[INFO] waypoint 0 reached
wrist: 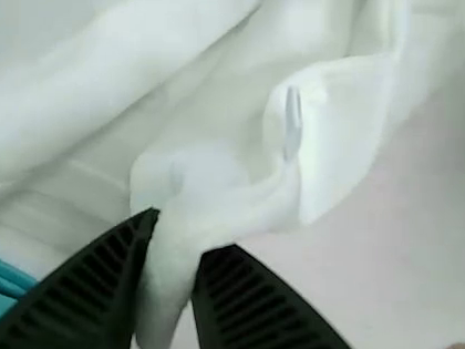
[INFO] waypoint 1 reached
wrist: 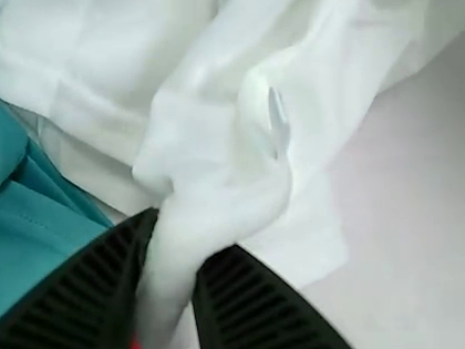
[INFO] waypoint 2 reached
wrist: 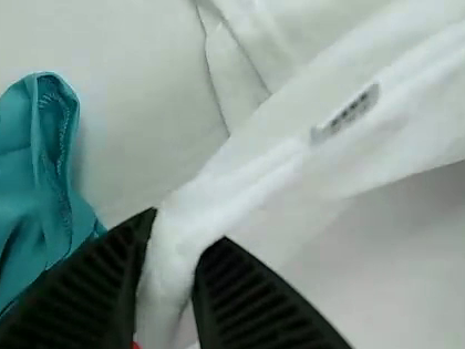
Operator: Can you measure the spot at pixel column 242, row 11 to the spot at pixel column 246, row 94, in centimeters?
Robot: About 4.1 cm.
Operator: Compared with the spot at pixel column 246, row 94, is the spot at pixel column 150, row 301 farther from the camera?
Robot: No.
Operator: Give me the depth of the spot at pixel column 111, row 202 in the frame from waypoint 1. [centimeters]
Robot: About 22.0 cm.
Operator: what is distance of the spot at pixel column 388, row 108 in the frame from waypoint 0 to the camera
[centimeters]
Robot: About 17.2 cm.
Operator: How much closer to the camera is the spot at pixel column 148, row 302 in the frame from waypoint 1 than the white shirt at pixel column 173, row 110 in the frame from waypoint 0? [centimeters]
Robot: 5.1 cm.
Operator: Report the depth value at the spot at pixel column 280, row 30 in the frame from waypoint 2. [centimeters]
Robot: About 24.5 cm.
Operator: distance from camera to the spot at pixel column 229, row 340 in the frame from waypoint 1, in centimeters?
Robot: About 9.3 cm.
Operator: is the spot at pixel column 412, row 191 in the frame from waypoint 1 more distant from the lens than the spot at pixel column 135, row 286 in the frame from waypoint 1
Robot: Yes.
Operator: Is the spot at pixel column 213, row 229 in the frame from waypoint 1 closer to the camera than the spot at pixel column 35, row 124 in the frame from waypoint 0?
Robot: Yes.
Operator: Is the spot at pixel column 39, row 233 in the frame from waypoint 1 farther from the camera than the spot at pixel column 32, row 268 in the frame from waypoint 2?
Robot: No.
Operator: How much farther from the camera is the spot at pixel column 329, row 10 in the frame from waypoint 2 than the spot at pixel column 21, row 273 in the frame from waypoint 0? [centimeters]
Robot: 4.0 cm.
